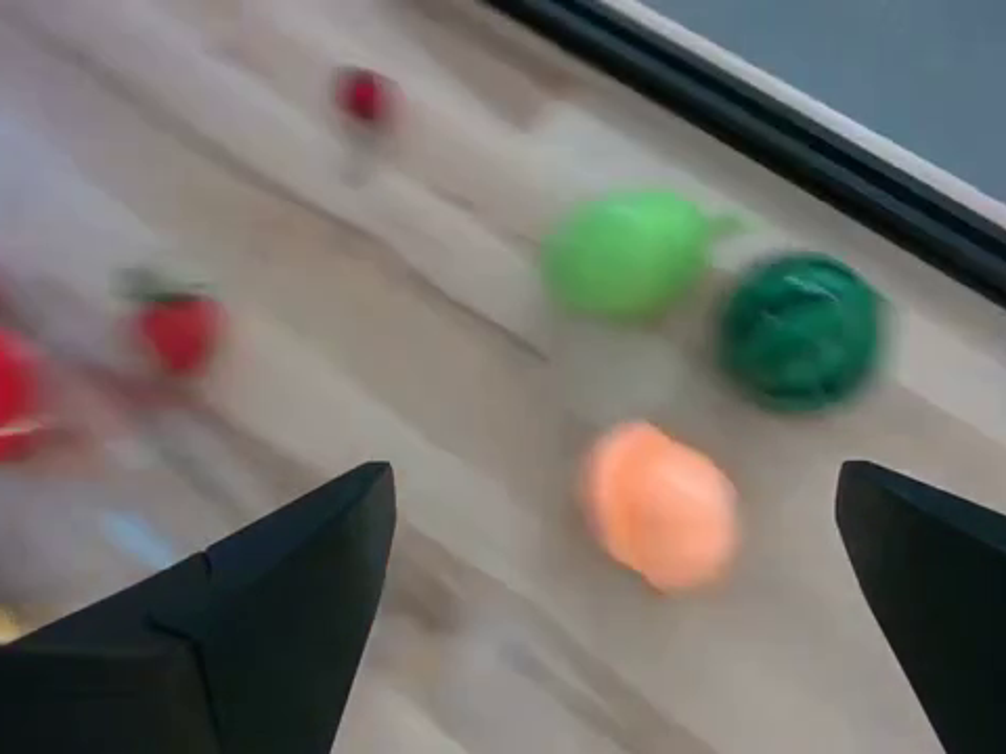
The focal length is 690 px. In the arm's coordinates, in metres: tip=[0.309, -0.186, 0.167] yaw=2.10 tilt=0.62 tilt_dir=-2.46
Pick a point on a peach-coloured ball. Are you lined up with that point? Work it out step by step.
Peach-coloured ball: pixel (661, 495)
Where the gripper would land if lowered vertically: (640, 526)
Error right in the picture ≈ 0.007 m
Error up in the picture ≈ 0.011 m
Picture right, in the arm's axes = (cos(yaw), sin(yaw)) = (cos(2.10), sin(2.10)) = (-0.505, 0.863)
Picture up, in the arm's axes = (-sin(yaw), cos(yaw)) = (-0.863, -0.505)
Move = error right * picture right + error up * picture up = 0.007 * (-0.505, 0.863) + 0.011 * (-0.863, -0.505) = (-0.013, 0.000) m
New position = tip + move = (0.309, -0.186) + (-0.013, 0.000) = (0.296, -0.186) m
Length of the move = sqrt((-0.013)^2 + 0.000^2) = 0.013 m
Lined up (within 0.02 m)? 0.013 < 0.02, so yes
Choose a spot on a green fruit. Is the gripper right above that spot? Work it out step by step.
Green fruit: pixel (799, 325)
Where the gripper would land if lowered vertically: (640, 526)
Error right in the picture ≈ 0.056 m
Error up in the picture ≈ 0.066 m
Picture right, in the arm's axes = (cos(yaw), sin(yaw)) = (cos(2.10), sin(2.10)) = (-0.505, 0.863)
Picture up, in the arm's axes = (-sin(yaw), cos(yaw)) = (-0.863, -0.505)
Move = error right * picture right + error up * picture up = 0.056 * (-0.505, 0.863) + 0.066 * (-0.863, -0.505) = (-0.085, 0.015) m
New position = tip + move = (0.309, -0.186) + (-0.085, 0.015) = (0.224, -0.171) m
Length of the move = sqrt((-0.085)^2 + 0.015^2) = 0.086 m
Lined up (within 0.02 m)? 0.086 >= 0.02, so no
